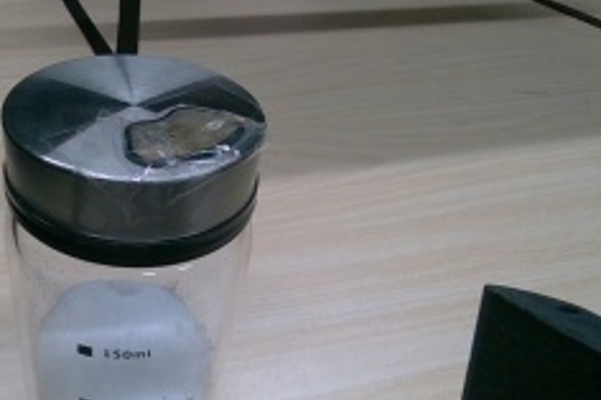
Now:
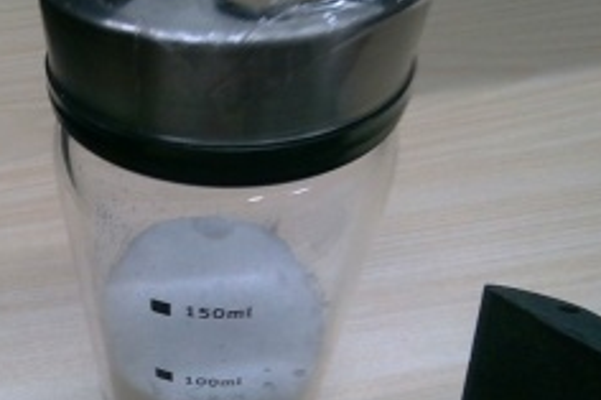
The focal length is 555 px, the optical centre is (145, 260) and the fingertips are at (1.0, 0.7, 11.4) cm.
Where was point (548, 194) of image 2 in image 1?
[387, 260]
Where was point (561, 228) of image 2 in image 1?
[394, 287]
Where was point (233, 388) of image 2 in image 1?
out of view
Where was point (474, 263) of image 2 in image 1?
[331, 315]
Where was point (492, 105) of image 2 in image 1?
[349, 187]
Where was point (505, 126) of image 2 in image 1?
[358, 204]
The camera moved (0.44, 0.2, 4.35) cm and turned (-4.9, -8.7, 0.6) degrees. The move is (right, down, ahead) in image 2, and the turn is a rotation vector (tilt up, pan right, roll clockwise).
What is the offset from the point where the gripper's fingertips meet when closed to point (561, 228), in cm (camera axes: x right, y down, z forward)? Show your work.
Match in image 1: (394, 287)
Lens distortion: small
With the camera's turn undone = (394, 287) rotated by (4.9, 8.7, -0.6) degrees = (504, 236)
Shift in x = 504 − 561 = -57 px
Pixels from centre = 504 − 145 = 359 px
Depth = (focal length × move right − pixels from centre × move ahead) / shift = (555 × 0.44 − 359 × 4.35) / (-57) = (244.2 − 1561.65) / (-57) = -1317.45 / (-57) = 23.1 cm
Right of the camera ≈ 17.5 cm
Down from the camera ≈ -1.4 cm
From the fingertips = (right, down, depth) − fingertips = (17.5, -1.4, 23.1) − (1.0, 0.7, 11.4) = (16.5, -2.1, 11.7) cm
Between the fingers? no
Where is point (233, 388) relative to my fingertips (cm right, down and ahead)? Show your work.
Match in image 1: out of view, so can't triangulate
Depth by eye ≈ 14.8 cm
Right of the camera = (x − centre x) × depth / focal length = (233 − 145) × 14.8 / 555 = 2.3 cm
Down from the camera = (y − centre y) × depth / focal length = (388 − 260) × 14.8 / 555 = 3.4 cm
From the fingertips = (right, down, depth) − fingertips = (2.3, 3.4, 14.8) − (1.0, 0.7, 11.4) = (1.3, 2.7, 3.4) cm
Between the fingers? no
